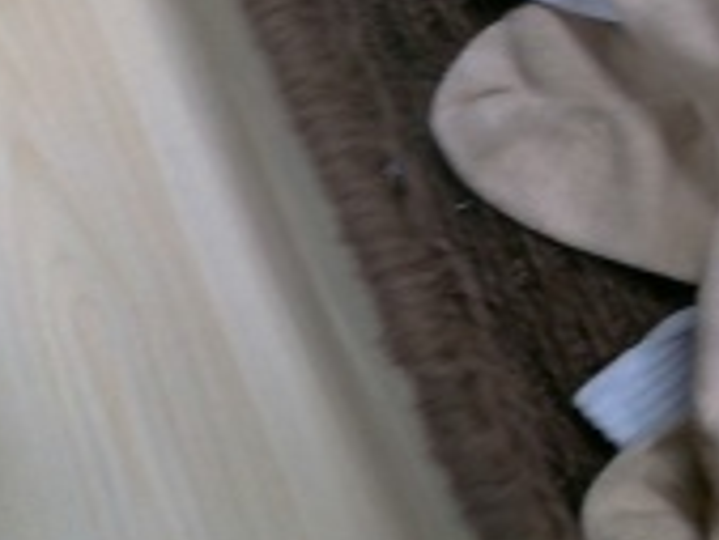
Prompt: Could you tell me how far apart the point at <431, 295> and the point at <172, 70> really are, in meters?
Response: 0.155 meters

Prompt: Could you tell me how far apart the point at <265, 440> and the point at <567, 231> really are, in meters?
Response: 0.094 meters

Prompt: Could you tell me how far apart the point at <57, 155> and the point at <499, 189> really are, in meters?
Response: 0.127 meters

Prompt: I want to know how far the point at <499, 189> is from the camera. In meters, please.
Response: 0.235 meters

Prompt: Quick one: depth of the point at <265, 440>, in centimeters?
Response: 24.4 centimeters

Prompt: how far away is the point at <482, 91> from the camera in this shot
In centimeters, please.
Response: 23.8 centimeters

